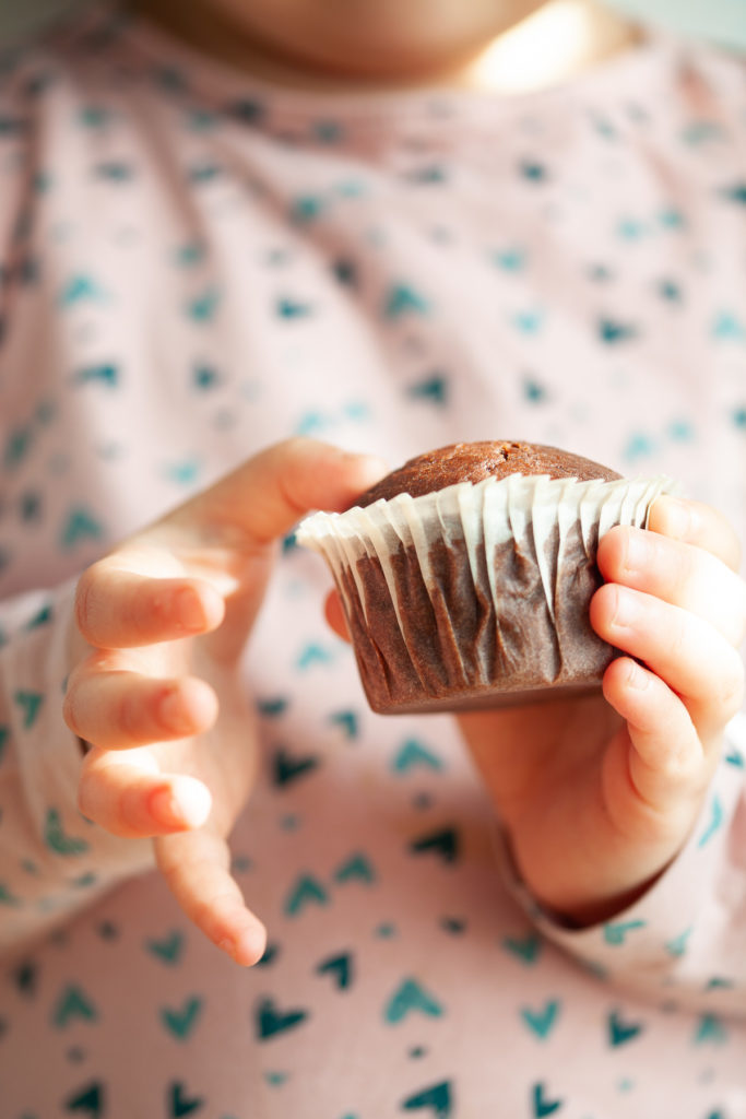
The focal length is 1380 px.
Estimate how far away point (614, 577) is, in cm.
24.6
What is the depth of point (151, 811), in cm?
23.3
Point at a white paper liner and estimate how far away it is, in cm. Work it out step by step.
Pixel: (501, 572)
Edges: (346, 615), (676, 487)
Size in pixels = √((676 − 346)² + (615 − 487)²) = 354 px
True size ≈ 6.3 cm
Depth = focal length × true size ÷ size in pixels = 1380 × 6.3 ÷ 354 = 24.6 cm
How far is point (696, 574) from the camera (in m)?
0.252
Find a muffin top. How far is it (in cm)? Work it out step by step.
Pixel: (482, 467)
Edges: (355, 503), (620, 475)
Size in pixels = √((620 − 355)² + (503 − 475)²) = 266 px
True size ≈ 5.0 cm
Depth = focal length × true size ÷ size in pixels = 1380 × 5.0 ÷ 266 = 25.9 cm
